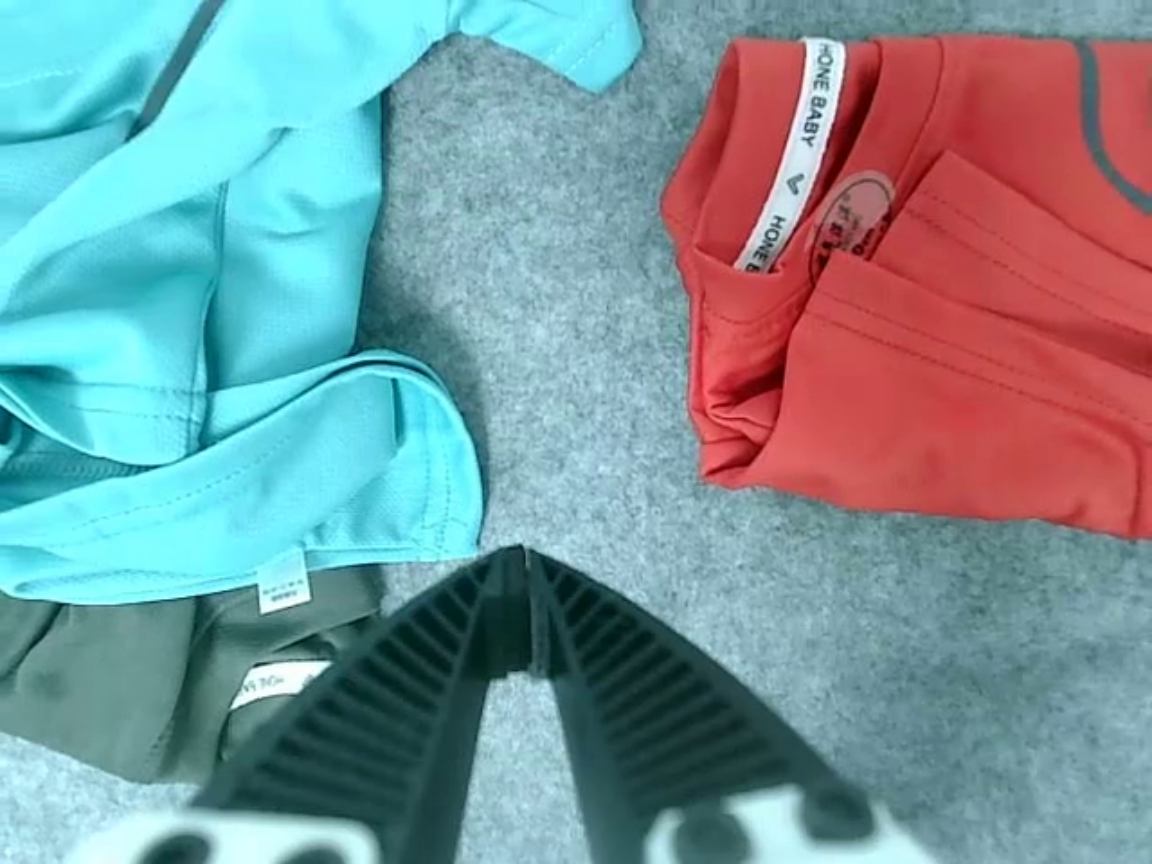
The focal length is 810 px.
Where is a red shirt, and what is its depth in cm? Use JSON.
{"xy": [974, 360], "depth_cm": 23.9}
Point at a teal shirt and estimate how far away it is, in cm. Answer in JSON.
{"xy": [180, 270], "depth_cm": 21.9}
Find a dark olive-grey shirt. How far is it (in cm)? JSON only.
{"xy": [110, 675], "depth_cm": 23.4}
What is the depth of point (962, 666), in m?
0.257
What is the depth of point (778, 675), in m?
0.261
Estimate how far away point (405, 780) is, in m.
0.084
